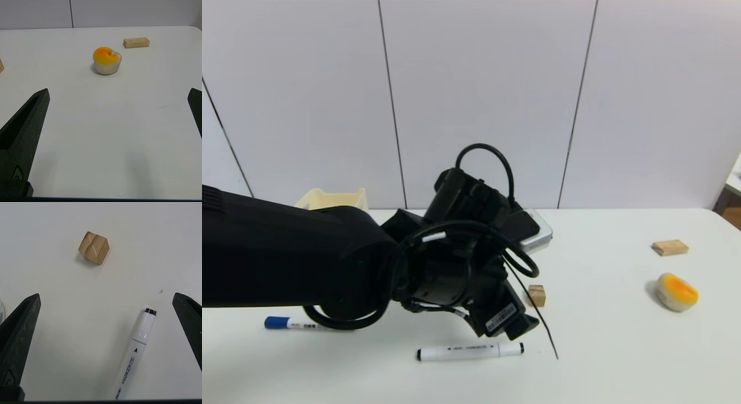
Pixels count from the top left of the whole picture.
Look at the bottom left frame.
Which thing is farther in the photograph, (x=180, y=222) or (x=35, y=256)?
(x=35, y=256)

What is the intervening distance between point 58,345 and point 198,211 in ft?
0.754

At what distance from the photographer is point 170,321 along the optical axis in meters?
0.202

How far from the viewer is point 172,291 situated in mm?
206

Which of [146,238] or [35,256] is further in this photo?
[35,256]

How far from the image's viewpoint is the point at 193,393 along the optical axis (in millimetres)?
188

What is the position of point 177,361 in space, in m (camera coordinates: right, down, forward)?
(0.081, 0.063, 0.196)

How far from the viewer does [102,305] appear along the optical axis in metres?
0.219

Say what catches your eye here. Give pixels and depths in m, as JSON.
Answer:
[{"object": "white marker", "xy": [135, 348], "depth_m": 0.189}]

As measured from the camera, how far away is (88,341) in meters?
0.216

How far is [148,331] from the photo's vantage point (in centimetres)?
19.1

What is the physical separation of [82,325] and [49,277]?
7.8 centimetres

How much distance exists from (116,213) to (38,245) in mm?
112

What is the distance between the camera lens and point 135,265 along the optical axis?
218mm

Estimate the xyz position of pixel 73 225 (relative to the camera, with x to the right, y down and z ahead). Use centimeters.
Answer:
(-3.7, -10.3, 24.0)

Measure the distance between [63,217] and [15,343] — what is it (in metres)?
0.214

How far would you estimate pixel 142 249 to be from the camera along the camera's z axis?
219 mm

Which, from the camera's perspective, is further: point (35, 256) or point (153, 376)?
point (35, 256)
